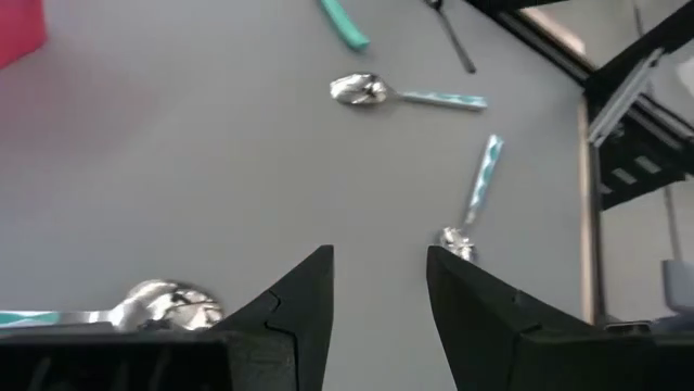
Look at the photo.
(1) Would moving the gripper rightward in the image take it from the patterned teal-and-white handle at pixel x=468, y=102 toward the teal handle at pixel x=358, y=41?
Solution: No
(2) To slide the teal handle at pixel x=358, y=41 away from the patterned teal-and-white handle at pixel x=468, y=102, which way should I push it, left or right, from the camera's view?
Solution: Left
